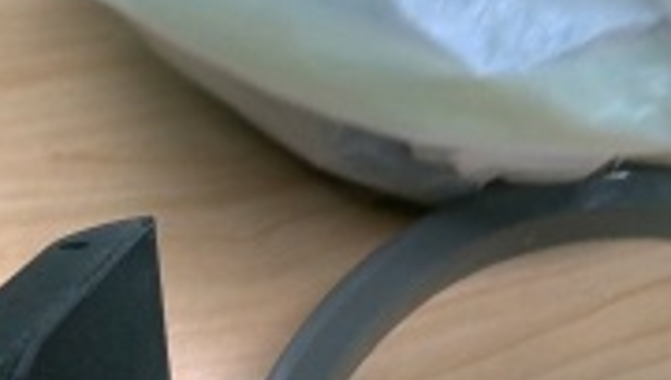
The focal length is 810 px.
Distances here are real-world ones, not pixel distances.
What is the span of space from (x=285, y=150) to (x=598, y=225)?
0.338 ft

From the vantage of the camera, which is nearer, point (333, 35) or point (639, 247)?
point (333, 35)

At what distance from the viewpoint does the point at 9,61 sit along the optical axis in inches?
11.46

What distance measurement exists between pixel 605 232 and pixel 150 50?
17.2cm

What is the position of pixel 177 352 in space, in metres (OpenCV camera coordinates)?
(-0.042, 0.043, 0.216)

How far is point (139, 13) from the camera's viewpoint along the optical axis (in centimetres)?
18.4

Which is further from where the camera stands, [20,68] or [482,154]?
[20,68]

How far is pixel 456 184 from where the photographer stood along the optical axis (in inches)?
8.87

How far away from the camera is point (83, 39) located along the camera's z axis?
0.990ft

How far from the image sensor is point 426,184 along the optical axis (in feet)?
0.73

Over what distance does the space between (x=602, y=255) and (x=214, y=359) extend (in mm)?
121

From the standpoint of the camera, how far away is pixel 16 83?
11.19 inches

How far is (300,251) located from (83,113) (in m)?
0.09

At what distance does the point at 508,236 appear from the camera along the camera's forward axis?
0.24 meters

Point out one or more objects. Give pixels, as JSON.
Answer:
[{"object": "ring", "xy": [348, 314]}]

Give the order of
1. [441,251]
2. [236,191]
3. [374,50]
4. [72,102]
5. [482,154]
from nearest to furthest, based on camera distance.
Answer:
[374,50], [482,154], [441,251], [236,191], [72,102]

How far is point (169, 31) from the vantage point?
0.593 feet

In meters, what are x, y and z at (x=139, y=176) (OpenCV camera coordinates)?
(-0.060, -0.004, 0.257)
